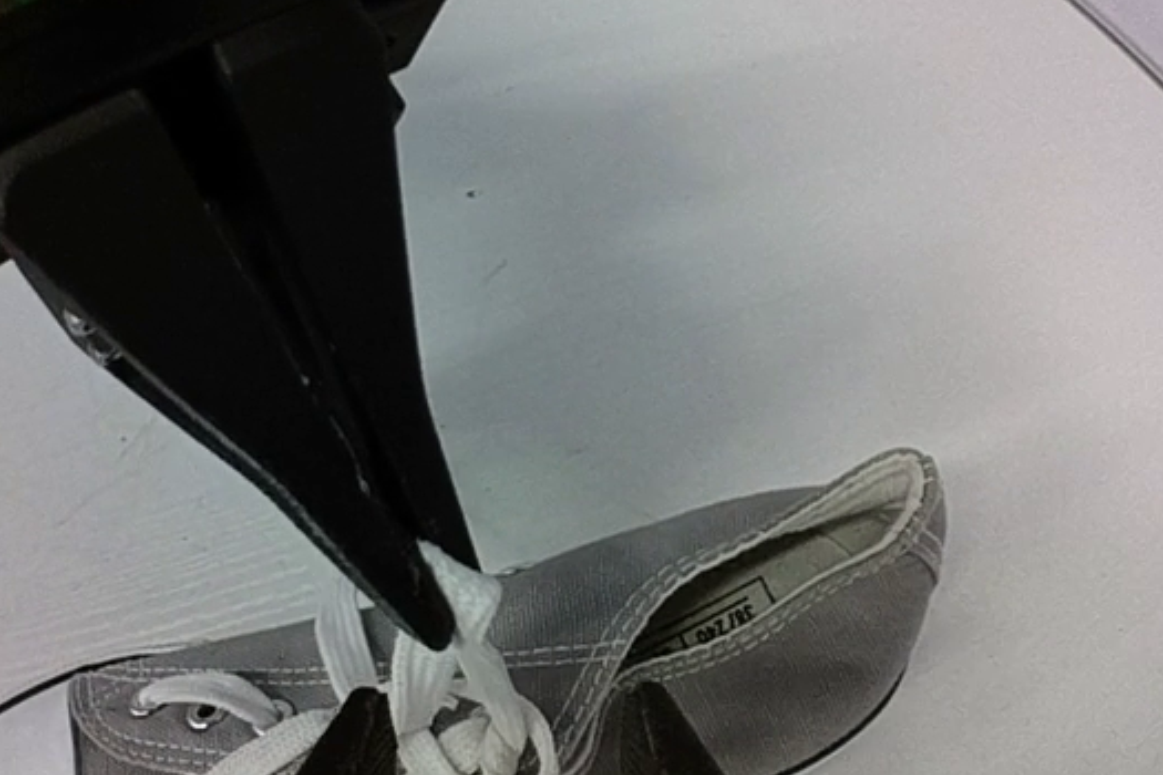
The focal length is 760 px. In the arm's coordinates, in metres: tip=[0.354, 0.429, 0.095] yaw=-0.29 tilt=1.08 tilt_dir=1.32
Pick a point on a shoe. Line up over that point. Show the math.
Shoe: at (774, 605)
Spot straight below the gripper: (533, 733)
Error right in the picture ≈ 0.048 m
Error up in the picture ≈ 0.024 m
Picture right, in the arm's axes = (cos(yaw), sin(yaw)) = (cos(-0.29), sin(-0.29)) = (0.958, -0.286)
Picture up, in the arm's axes = (-sin(yaw), cos(yaw)) = (0.286, 0.958)
Move = error right × picture right + error up × picture up = 0.048 × (0.958, -0.286) + 0.024 × (0.286, 0.958) = (0.053, 0.009) m
New position = tip + move = (0.354, 0.429) + (0.053, 0.009) = (0.407, 0.438) m
Distance to move = √(0.053² + 0.009²) = 0.054 m
Lined up already (within 0.02 m)? 0.054 ≥ 0.02, so no
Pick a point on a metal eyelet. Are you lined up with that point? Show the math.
Metal eyelet: at (202, 716)
Spot straight below the gripper: (533, 733)
Error right in the picture ≈ -0.071 m
Error up in the picture ≈ 0.002 m
Picture right, in the arm's axes = (cos(yaw), sin(yaw)) = (cos(-0.29), sin(-0.29)) = (0.958, -0.286)
Picture up, in the arm's axes = (-sin(yaw), cos(yaw)) = (0.286, 0.958)
Move = error right × picture right + error up × picture up = -0.071 × (0.958, -0.286) + 0.002 × (0.286, 0.958) = (-0.067, 0.022) m
New position = tip + move = (0.354, 0.429) + (-0.067, 0.022) = (0.287, 0.451) m
Distance to move = √((-0.067)² + 0.022²) = 0.071 m
Lined up (within 0.02 m)? 0.071 ≥ 0.02, so no
